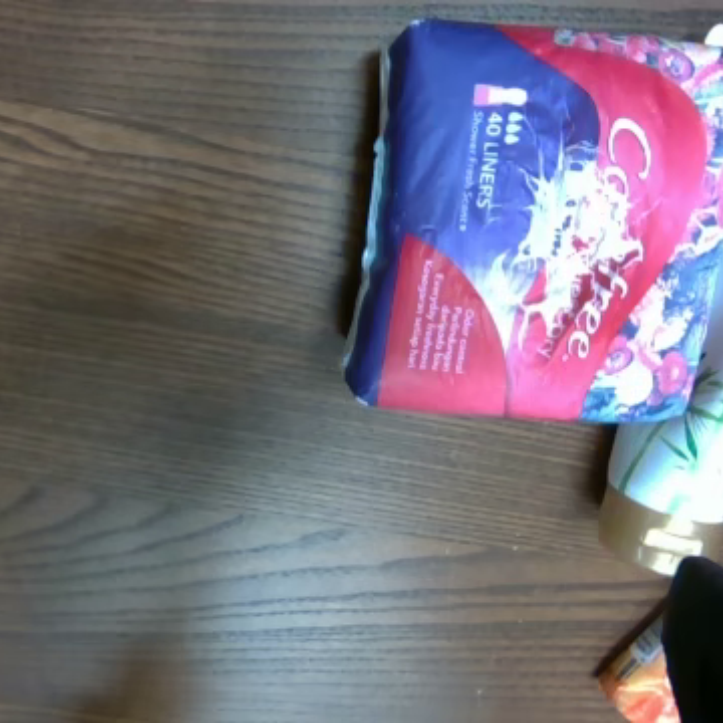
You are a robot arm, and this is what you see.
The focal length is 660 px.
Should the TCP slide left or right to align with the packet at [565, 141]?
A. left
B. right

B. right

tcp to the packet at [565, 141] along the approach axis, how far
A. 254 mm
B. 148 mm

B. 148 mm

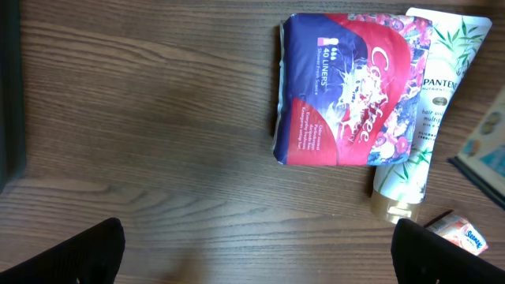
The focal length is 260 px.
Should the TCP slide left or right to align with the pale snack packet?
A. left
B. right

B. right

tcp to the pale snack packet along the approach axis, how far
A. 156 mm
B. 343 mm

A. 156 mm

